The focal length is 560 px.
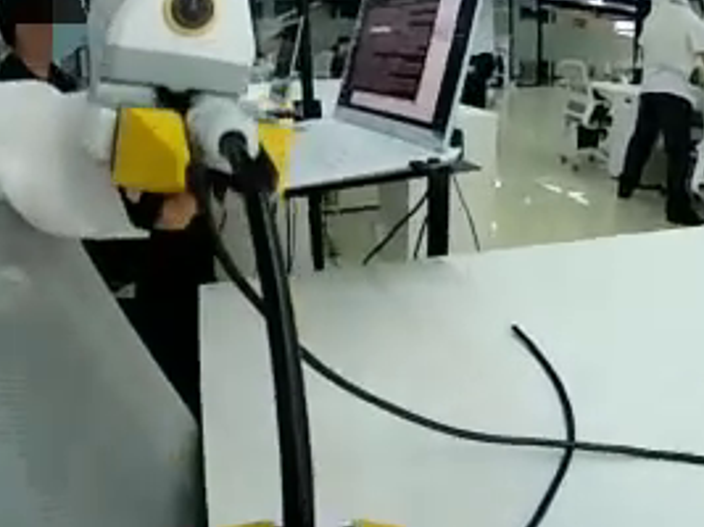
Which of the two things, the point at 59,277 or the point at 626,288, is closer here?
the point at 59,277

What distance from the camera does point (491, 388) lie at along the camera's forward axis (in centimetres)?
47.8

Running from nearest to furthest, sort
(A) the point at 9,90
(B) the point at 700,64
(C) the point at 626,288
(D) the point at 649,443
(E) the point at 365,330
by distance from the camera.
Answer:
1. (A) the point at 9,90
2. (D) the point at 649,443
3. (E) the point at 365,330
4. (C) the point at 626,288
5. (B) the point at 700,64

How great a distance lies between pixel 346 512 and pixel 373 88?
25.42 inches

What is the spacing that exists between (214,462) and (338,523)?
4.38 inches

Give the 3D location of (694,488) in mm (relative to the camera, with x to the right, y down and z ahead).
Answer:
(262, 167, 336)

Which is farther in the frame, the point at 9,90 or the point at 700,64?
the point at 700,64

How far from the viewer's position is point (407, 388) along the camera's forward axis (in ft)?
1.582

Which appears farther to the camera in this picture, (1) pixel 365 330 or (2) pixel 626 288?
(2) pixel 626 288

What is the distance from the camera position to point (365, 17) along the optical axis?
87.0 centimetres

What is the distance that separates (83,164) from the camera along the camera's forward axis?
28.8 cm

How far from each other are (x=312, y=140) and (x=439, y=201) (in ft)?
0.725

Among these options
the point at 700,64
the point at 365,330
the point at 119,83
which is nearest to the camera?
the point at 119,83

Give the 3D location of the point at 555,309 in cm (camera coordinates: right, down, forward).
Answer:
(23.6, 5.2, 61.4)

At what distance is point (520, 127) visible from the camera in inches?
194.70

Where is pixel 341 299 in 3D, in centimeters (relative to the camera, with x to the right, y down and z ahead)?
(-1.2, 4.2, 64.9)

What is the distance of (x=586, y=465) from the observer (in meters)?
0.377

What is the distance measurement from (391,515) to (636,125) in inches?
149.70

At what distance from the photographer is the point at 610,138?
13.357 ft

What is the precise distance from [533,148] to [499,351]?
4.643 metres

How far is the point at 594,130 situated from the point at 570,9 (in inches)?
63.58

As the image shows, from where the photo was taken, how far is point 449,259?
757mm

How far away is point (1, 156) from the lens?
273mm
